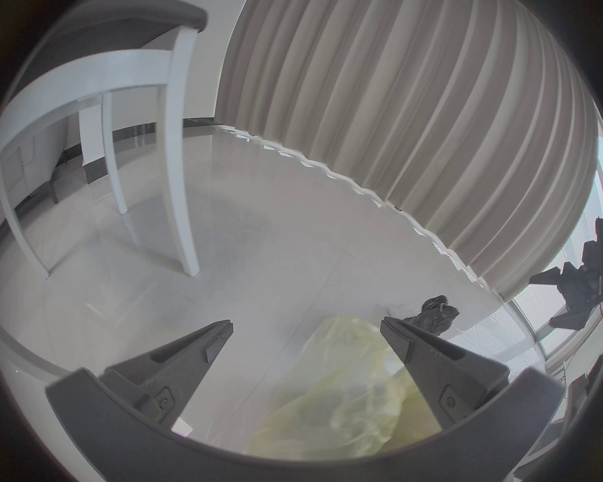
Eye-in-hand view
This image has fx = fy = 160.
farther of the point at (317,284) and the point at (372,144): The point at (372,144).
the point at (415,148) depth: 0.765 m.
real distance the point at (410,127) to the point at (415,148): 0.145 m.
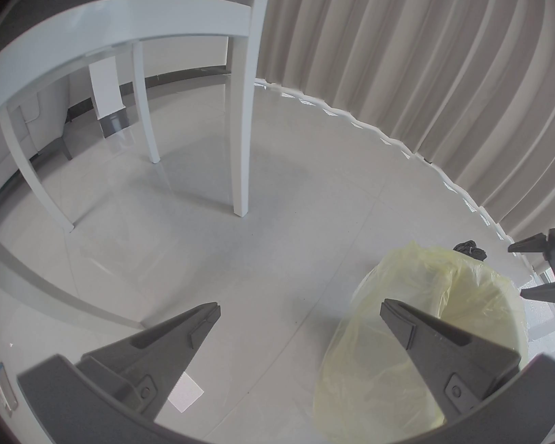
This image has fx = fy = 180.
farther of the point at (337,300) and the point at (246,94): The point at (337,300).
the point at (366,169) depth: 0.669 m.
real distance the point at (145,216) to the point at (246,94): 0.371 m.
